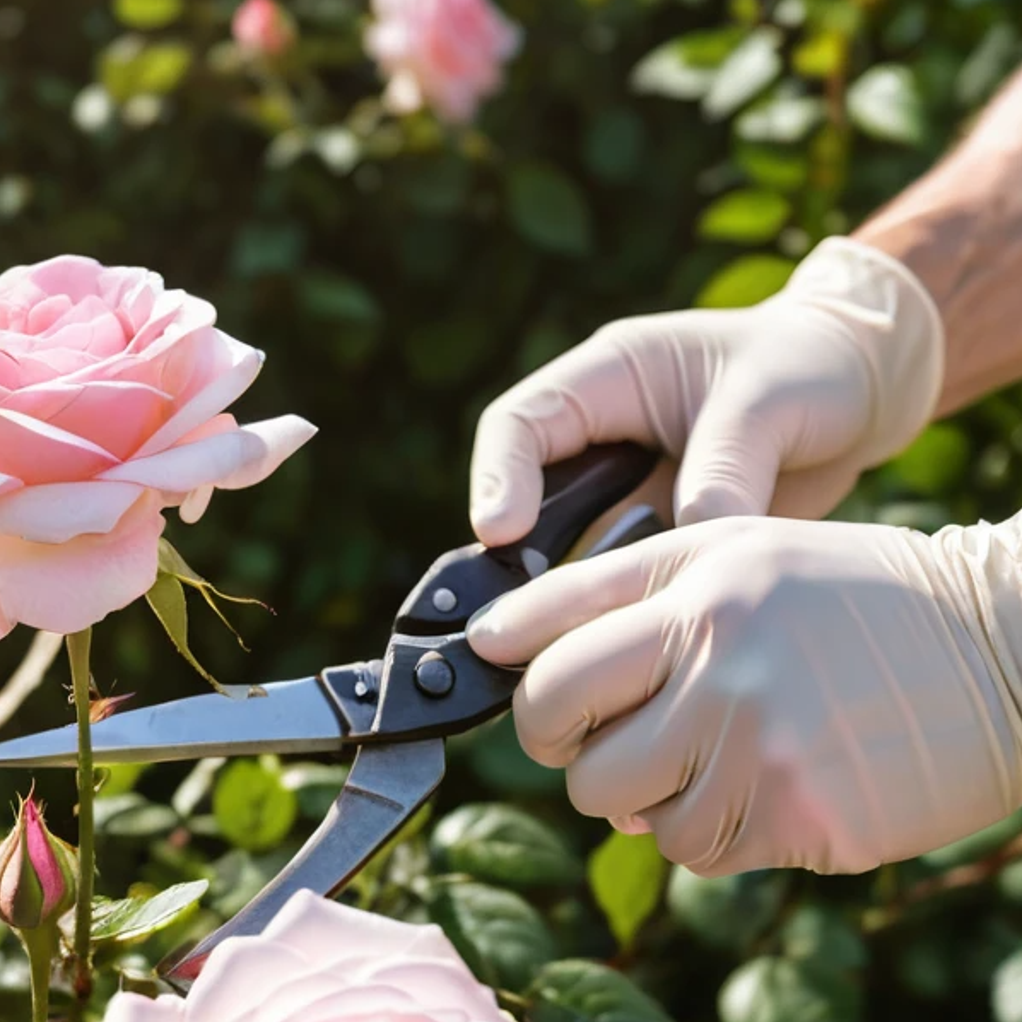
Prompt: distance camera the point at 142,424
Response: 0.478m.

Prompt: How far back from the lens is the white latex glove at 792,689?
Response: 0.599m.

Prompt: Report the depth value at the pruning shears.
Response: 0.607m.

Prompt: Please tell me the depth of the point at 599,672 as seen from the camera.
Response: 0.594m.

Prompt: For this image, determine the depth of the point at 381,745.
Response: 0.599m.

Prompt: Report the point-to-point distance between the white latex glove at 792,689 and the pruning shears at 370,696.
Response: 0.104m.

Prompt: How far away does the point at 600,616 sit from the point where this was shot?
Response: 0.610m.

